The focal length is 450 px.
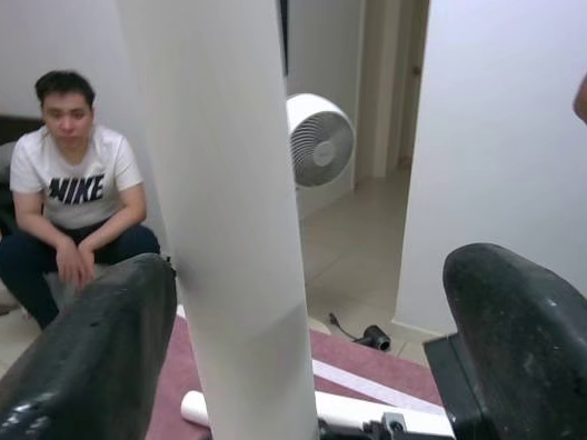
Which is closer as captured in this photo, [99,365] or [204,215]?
[99,365]

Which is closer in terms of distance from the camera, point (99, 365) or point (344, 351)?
point (99, 365)

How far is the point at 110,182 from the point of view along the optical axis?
4.041ft

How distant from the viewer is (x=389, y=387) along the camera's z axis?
514 millimetres

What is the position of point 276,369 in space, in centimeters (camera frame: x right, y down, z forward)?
(-0.4, 3.5, 10.4)

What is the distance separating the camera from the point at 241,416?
11.1 centimetres

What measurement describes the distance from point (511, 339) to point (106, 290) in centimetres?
6.7

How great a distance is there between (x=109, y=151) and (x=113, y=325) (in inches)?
49.89

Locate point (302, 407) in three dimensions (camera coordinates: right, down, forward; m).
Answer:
(0.002, 0.047, 0.111)

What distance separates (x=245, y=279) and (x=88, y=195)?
1.255 m

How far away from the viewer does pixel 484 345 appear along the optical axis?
81 millimetres

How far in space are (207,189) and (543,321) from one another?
65 mm

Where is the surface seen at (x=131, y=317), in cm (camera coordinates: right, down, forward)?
(-2.5, 1.5, 6.9)

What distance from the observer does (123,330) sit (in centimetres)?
6.6

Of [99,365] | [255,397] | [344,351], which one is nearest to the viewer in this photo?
[99,365]

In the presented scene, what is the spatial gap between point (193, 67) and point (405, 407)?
0.482m

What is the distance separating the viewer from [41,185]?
1.182 metres

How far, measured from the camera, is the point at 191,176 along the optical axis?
0.310 feet

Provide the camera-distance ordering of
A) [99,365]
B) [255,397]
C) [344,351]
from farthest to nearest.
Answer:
[344,351] > [255,397] > [99,365]

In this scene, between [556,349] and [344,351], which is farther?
[344,351]

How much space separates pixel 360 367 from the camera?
54.7 cm

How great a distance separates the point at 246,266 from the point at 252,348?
19 millimetres

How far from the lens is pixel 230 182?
0.095 meters
